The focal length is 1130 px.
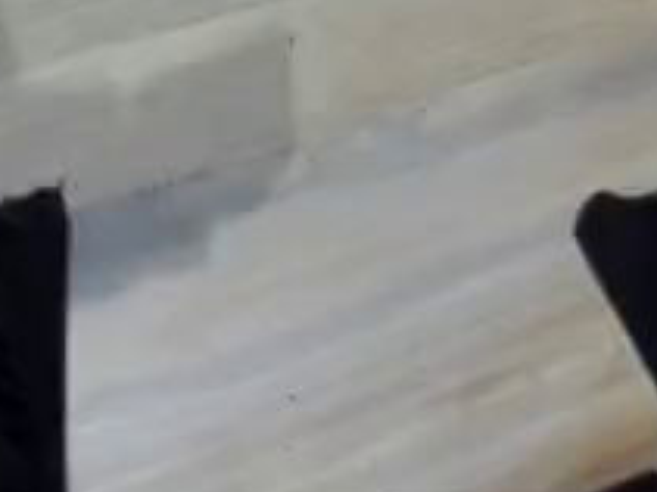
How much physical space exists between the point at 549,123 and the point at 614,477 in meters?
0.156

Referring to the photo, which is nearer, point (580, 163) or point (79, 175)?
point (79, 175)

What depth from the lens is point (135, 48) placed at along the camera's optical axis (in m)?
0.331

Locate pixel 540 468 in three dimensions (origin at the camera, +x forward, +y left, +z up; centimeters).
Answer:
(47.3, -7.7, -8.4)

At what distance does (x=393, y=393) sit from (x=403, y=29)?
129 mm

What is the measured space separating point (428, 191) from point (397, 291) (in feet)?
0.119

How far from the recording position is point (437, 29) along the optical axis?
38.8 cm

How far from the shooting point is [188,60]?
1.122 feet

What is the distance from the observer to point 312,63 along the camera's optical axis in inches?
14.41

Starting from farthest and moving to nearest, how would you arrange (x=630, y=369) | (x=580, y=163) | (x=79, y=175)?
(x=630, y=369) > (x=580, y=163) > (x=79, y=175)

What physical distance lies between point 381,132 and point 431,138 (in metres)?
0.021

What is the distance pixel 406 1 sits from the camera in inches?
14.89

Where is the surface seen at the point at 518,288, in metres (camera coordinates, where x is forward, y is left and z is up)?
(0.440, -0.066, -0.014)

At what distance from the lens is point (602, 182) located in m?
0.446

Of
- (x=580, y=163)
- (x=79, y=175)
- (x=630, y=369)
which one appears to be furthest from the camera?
(x=630, y=369)

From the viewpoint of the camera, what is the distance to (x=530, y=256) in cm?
43.9

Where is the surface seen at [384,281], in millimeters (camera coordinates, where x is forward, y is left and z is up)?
(407, -18, -12)

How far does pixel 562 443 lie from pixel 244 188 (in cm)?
18.2

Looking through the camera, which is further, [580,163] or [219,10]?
[580,163]

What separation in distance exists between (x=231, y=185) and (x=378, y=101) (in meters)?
0.058

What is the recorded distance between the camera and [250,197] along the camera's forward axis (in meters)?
0.368

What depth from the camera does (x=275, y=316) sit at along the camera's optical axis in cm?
38.6
